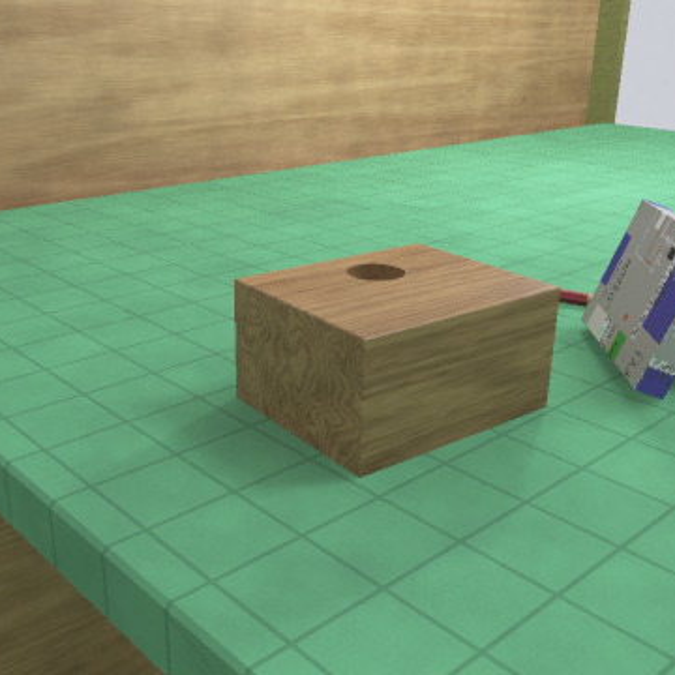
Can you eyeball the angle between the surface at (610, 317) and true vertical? approximately 20°
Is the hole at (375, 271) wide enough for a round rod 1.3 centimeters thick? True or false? true
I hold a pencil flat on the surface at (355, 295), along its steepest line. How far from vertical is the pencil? approximately 90°
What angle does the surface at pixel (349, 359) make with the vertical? approximately 0°
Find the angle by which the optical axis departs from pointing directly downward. approximately 69°
